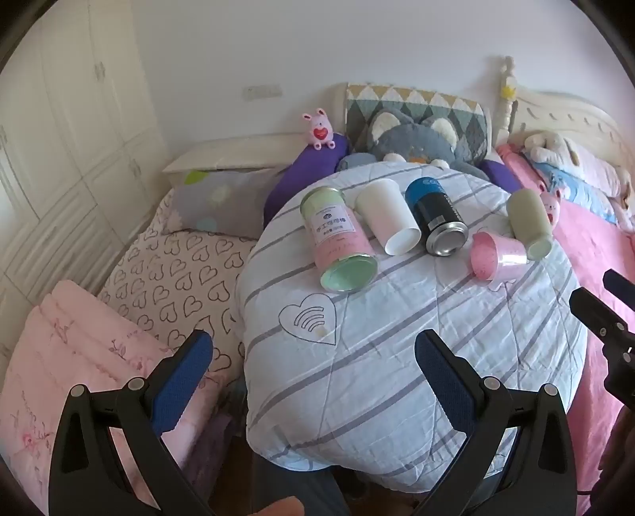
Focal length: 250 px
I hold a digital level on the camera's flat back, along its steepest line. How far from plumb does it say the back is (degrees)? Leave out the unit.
48

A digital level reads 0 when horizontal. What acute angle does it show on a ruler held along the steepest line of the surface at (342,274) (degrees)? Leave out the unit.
87

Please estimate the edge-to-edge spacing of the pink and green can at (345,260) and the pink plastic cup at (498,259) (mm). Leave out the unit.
134

